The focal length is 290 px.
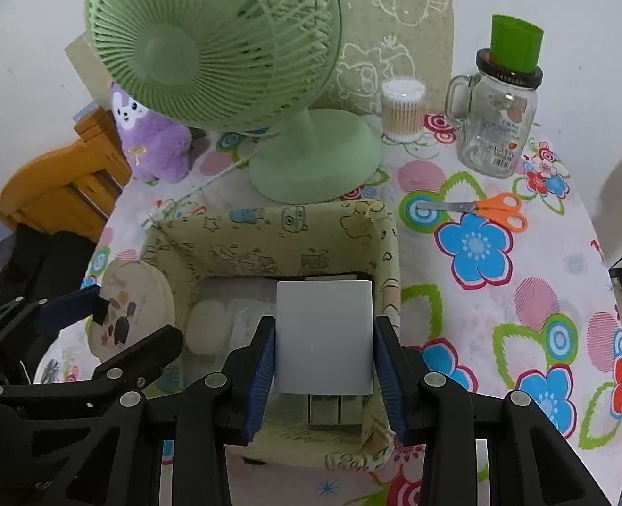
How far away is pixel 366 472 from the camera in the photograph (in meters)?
0.18

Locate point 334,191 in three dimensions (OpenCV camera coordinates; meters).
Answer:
(0.025, -0.068, 0.316)

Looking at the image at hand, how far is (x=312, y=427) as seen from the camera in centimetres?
18.4

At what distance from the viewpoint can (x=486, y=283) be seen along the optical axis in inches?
9.05

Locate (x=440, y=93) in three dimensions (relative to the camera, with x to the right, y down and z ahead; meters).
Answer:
(0.183, -0.230, 0.342)

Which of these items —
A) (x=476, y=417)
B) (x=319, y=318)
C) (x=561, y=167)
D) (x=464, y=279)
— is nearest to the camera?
(x=476, y=417)

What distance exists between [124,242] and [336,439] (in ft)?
1.26

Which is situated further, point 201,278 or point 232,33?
point 201,278

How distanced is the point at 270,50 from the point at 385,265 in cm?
14.4

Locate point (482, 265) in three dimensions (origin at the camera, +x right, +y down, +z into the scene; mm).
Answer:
(161, 12, 239)

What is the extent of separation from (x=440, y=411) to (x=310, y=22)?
189 mm

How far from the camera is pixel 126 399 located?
0.06 metres

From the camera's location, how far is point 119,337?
0.14 meters

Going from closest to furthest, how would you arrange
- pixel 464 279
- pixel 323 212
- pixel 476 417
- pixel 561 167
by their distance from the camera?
pixel 476 417 < pixel 323 212 < pixel 464 279 < pixel 561 167

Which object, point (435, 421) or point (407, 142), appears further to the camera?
point (407, 142)

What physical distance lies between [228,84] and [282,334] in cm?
15.8

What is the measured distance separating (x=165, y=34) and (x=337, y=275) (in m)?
0.22

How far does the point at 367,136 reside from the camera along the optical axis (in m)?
0.33

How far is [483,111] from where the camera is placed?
229 mm

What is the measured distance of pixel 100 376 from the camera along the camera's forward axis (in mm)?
85

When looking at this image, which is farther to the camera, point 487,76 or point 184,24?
point 487,76

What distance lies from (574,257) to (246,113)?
1.138 feet

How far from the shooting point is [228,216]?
7.99 inches
